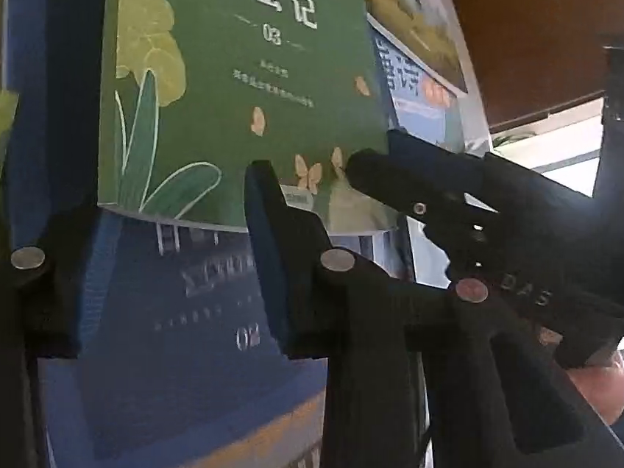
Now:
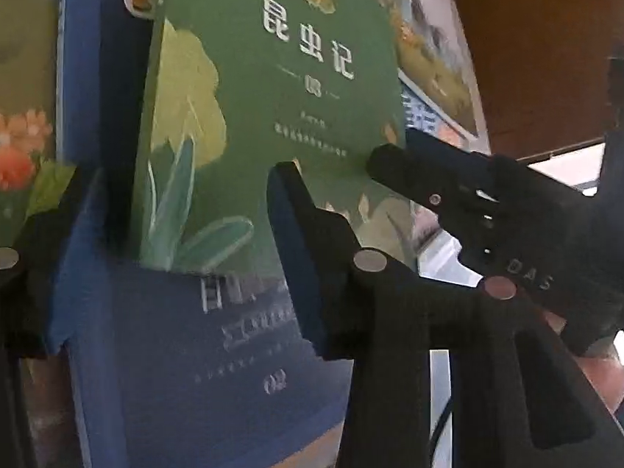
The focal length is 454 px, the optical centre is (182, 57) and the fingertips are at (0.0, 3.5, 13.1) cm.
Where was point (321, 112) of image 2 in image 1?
[282, 61]
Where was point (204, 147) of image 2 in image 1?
[166, 88]
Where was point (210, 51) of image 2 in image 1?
out of view
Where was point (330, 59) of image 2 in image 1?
[290, 9]
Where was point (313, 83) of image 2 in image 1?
[271, 32]
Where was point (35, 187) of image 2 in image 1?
out of view
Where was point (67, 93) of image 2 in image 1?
[12, 30]
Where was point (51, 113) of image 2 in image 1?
out of view
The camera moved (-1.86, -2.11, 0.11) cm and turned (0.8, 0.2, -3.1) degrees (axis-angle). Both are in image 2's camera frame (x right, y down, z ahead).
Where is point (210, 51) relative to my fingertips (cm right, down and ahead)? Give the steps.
Match in image 1: out of view, so can't triangulate
Depth by eye ≈ 15.2 cm
Right of the camera = (x - centre x) × depth / focal length = (210 - 182) × 15.2 / 454 = 0.9 cm
Down from the camera = (y - centre y) × depth / focal length = (51 - 57) × 15.2 / 454 = -0.2 cm
From the fingertips = (right, down, depth) - fingertips = (0.9, -0.2, 15.2) - (0.0, 3.5, 13.1) = (0.9, -3.7, 2.1) cm
Between the fingers? no
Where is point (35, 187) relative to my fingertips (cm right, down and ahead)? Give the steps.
Match in image 1: out of view, so can't triangulate
Depth by eye ≈ 11.7 cm
Right of the camera ≈ -4.0 cm
Down from the camera ≈ 3.6 cm
From the fingertips = (right, down, depth) - fingertips = (-4.0, 3.6, 11.7) - (0.0, 3.5, 13.1) = (-4.0, 0.1, -1.4) cm
Between the fingers? maybe
